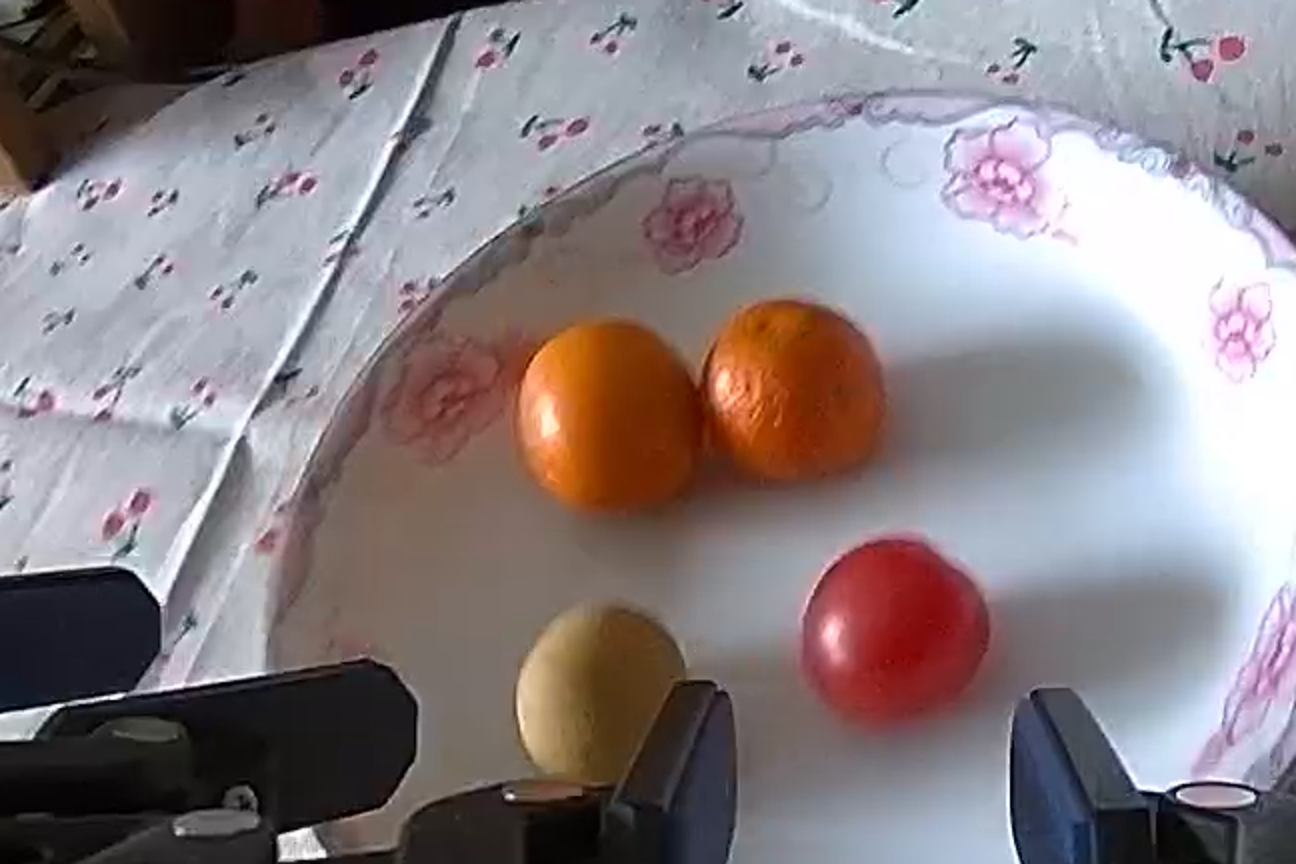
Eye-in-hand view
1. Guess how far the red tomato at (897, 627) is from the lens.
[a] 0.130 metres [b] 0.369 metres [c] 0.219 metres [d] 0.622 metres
[c]
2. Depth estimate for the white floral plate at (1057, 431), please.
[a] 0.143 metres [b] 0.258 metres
[b]
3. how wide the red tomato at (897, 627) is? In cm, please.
2.8 centimetres
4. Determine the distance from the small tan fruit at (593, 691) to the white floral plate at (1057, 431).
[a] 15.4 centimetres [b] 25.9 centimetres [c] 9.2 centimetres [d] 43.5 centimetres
[c]
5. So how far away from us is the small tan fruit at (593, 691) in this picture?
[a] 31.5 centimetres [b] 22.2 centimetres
[b]
